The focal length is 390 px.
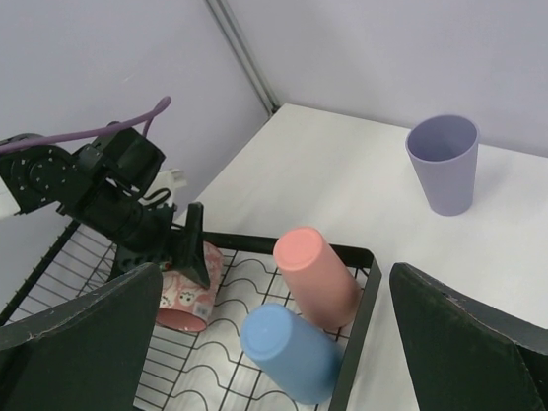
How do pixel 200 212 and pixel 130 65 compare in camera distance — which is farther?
pixel 130 65

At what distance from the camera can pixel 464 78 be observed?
0.55 metres

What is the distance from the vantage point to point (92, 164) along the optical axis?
416 mm

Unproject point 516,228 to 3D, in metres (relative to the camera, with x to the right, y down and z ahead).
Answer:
(0.322, 0.030, 0.497)

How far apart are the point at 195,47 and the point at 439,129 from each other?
0.52 m

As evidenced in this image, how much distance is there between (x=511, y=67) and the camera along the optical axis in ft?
1.61

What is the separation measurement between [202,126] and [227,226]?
0.26 metres

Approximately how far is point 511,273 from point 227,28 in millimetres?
690

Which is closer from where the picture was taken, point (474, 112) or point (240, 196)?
point (474, 112)

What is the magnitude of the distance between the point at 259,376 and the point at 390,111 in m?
0.50

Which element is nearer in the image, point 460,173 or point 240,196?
point 460,173

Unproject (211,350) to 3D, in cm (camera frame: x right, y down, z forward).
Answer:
(-9.0, 20.9, 55.1)

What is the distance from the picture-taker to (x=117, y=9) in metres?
0.68

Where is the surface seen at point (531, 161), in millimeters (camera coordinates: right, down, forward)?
(377, -65, 551)

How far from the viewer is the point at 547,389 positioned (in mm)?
61

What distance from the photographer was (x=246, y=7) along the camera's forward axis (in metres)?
0.75

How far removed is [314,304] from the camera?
0.46m

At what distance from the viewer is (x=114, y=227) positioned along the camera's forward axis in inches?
17.88

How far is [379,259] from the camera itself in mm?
554

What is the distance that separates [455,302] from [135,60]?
0.75m

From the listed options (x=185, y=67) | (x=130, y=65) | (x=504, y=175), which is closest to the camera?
(x=504, y=175)

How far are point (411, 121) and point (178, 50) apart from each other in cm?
46.8

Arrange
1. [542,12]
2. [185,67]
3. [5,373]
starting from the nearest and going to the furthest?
[5,373] → [542,12] → [185,67]
